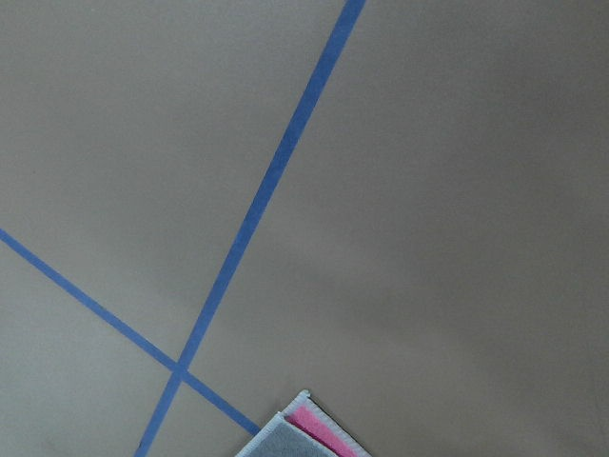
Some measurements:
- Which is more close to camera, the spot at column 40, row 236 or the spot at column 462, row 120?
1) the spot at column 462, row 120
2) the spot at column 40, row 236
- 1
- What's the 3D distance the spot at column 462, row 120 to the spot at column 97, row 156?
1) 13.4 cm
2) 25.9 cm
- 2
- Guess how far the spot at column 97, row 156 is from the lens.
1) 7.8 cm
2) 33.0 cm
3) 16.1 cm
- 2
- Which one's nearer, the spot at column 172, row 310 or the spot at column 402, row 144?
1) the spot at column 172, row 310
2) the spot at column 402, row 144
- 2
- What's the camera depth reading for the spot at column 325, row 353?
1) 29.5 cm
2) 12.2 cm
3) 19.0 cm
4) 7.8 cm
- 1
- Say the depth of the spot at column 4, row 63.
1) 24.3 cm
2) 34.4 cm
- 2
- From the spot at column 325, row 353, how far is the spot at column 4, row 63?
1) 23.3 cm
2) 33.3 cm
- 2
